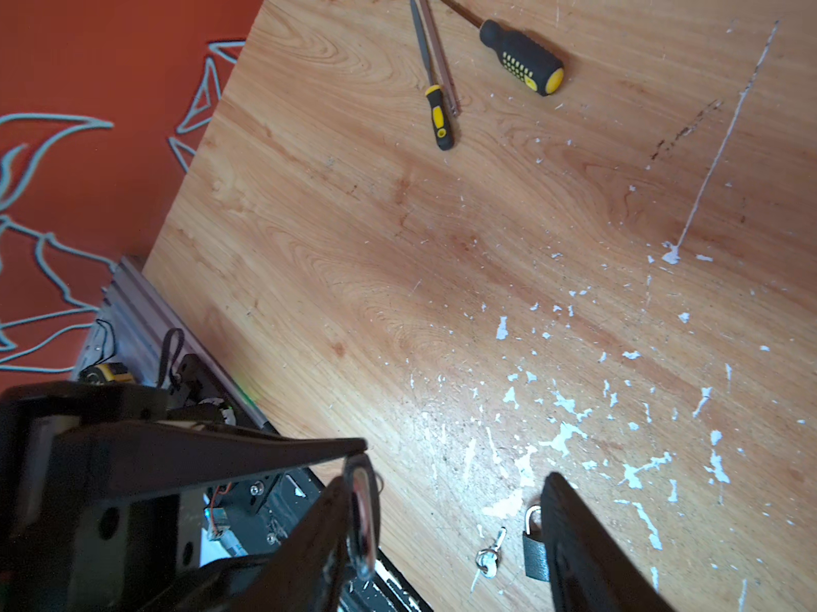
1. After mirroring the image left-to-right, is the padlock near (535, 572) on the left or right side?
left
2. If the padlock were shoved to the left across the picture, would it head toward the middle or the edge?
the middle
